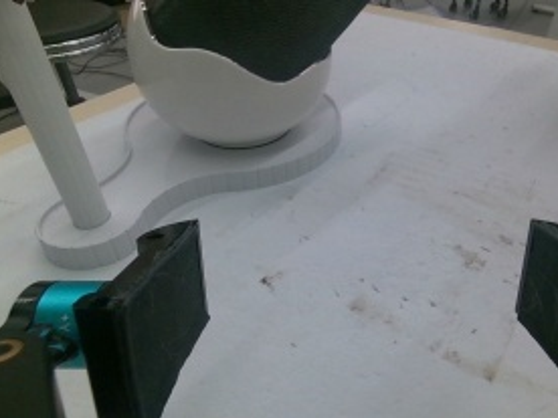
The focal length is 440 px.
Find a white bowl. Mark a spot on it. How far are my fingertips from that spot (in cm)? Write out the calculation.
Where the fingertips would meet: pixel (361, 271), depth ≈ 11.4 cm
White bowl: pixel (235, 110), depth ≈ 27.0 cm
Forward = object depth − fingertip depth = 27.0 − 11.4 = 15.6 cm
Right of the fingertips ≈ -6.4 cm
Down from the fingertips ≈ -8.9 cm
Distance = √(forward² + right² + down²) = √(15.6² + (-6.4)² + (-8.9)²) = 19.1 cm
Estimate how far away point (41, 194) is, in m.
0.291
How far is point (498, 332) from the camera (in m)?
0.214
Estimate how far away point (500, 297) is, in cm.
23.0
